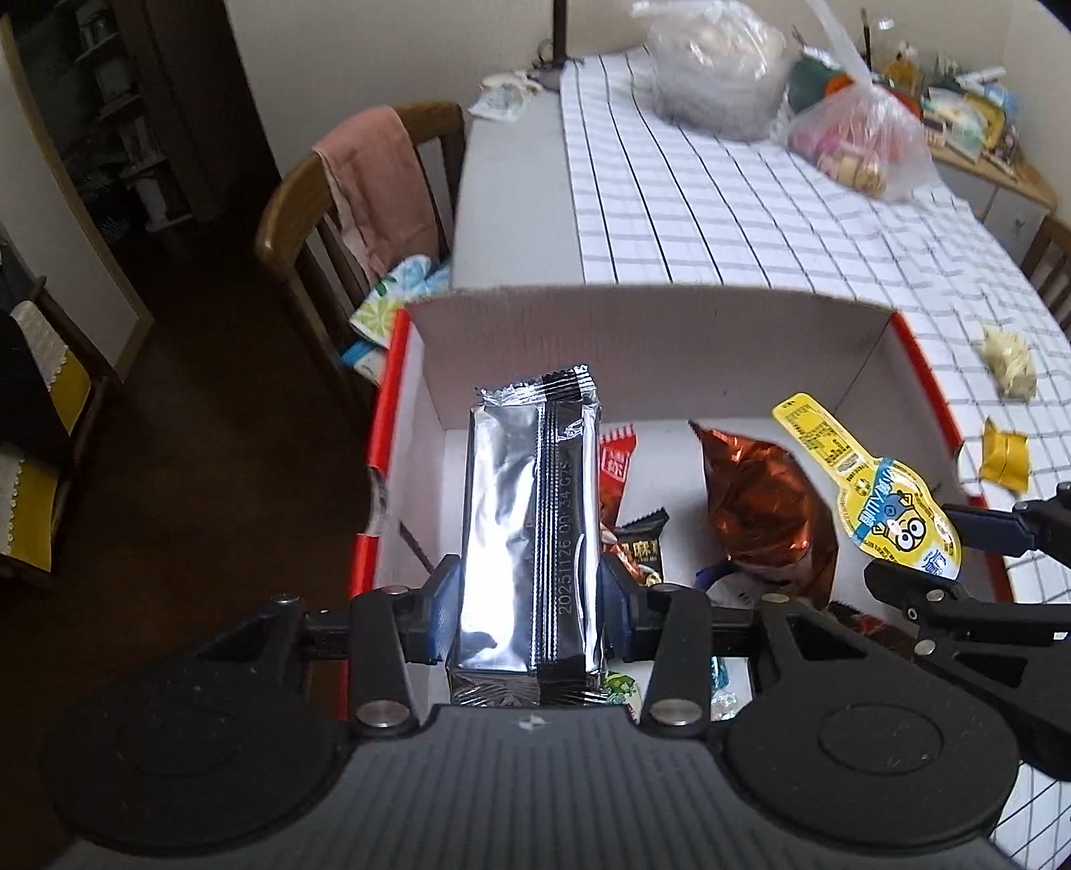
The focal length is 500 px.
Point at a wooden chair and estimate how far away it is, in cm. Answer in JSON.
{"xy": [284, 232], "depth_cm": 48.4}
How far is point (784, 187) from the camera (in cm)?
49.1
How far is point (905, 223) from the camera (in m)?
0.462
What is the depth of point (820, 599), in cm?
21.3
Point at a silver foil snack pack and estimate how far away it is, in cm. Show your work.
Position in the image: (532, 523)
Opposite edges: (462, 537), (599, 535)
Apparent size = √((599 - 462)² + (537 - 535)²) = 137 px
Actual size ≈ 3.9 cm
Depth = focal length × actual size / apparent size = 500 × 3.9 / 137 = 14.2 cm
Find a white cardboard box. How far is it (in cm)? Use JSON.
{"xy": [642, 349], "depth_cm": 26.4}
